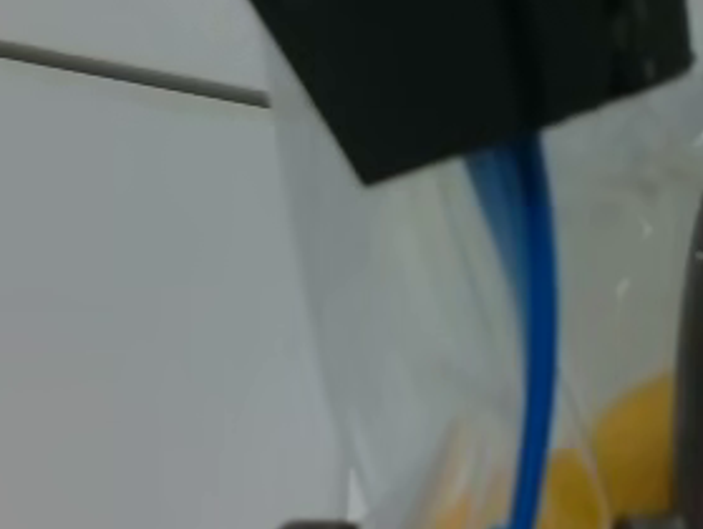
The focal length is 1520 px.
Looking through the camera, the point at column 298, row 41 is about 4.0 in away.
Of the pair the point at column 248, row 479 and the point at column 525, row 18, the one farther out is the point at column 248, row 479.
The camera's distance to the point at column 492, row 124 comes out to 3.9 in.
